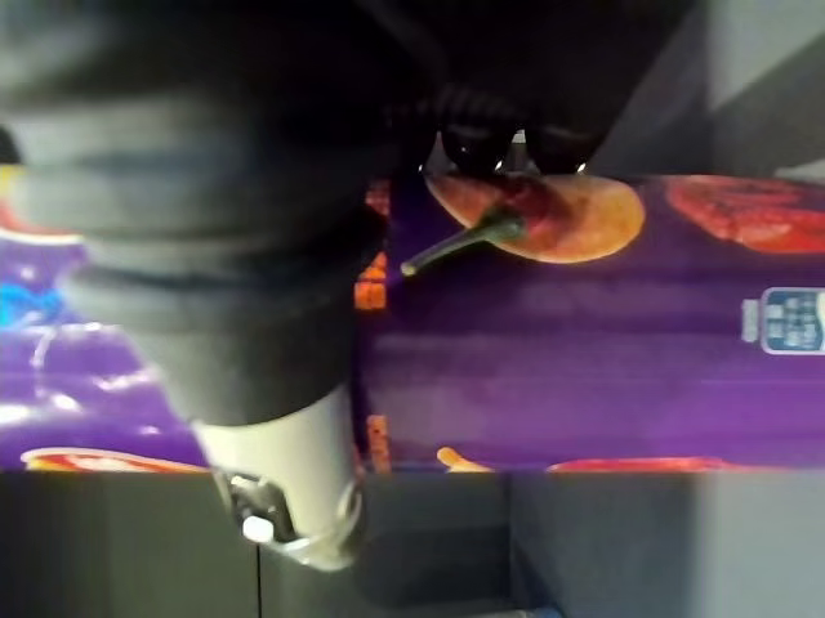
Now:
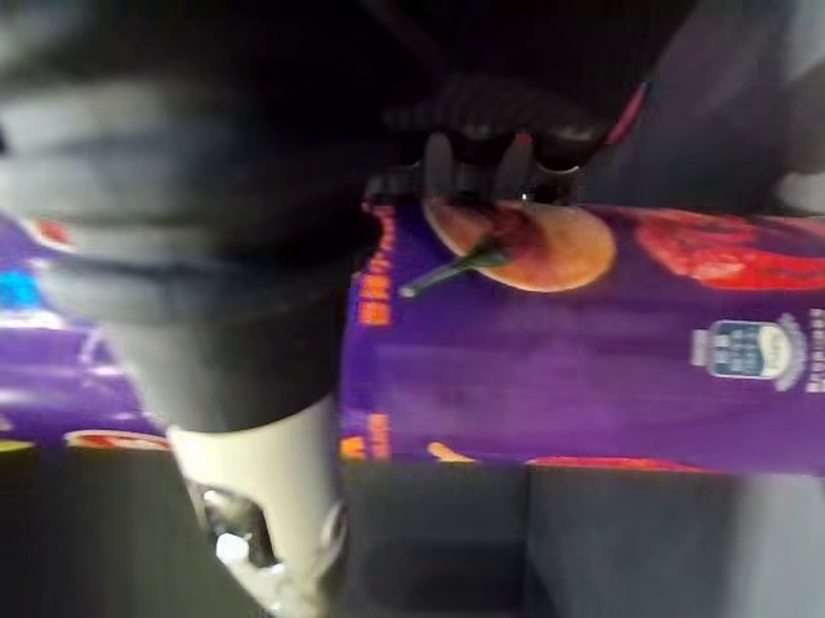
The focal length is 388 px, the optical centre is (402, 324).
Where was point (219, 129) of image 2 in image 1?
on the gripper
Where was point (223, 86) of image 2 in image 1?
on the gripper
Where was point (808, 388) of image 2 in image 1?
out of view
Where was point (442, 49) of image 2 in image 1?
on the gripper
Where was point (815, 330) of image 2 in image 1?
out of view
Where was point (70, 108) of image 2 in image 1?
on the gripper
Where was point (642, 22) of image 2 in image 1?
on the gripper
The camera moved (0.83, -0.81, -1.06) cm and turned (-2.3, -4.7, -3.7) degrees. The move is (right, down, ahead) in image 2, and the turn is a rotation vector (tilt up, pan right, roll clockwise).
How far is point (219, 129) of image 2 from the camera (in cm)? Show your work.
Same point in image 1: it moves with the camera, so can't triangulate
Depth by eye ≈ 3.9 cm
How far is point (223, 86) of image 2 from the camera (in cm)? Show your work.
Same point in image 1: it moves with the camera, so can't triangulate
Depth by eye ≈ 3.7 cm
